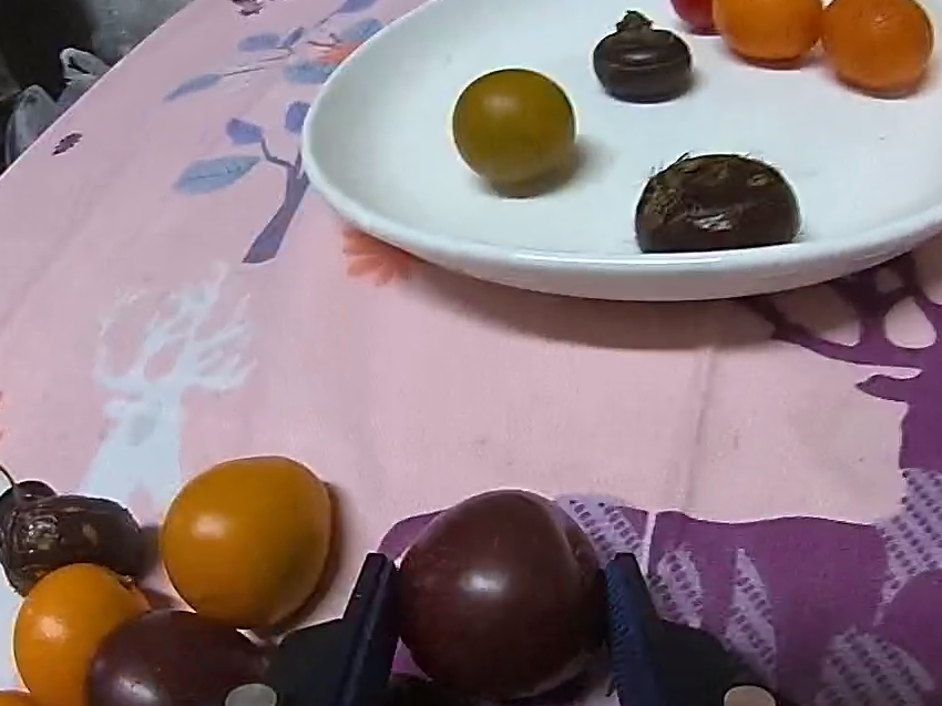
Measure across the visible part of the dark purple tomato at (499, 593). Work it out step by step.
True span ≈ 3.7 cm
Opposite edges: (489, 492), (511, 701)
Span in pixels = √((511 - 489)² + (701 - 492)²) = 210 px
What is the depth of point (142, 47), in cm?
47.2
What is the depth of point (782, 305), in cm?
16.3
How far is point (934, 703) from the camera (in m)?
0.100
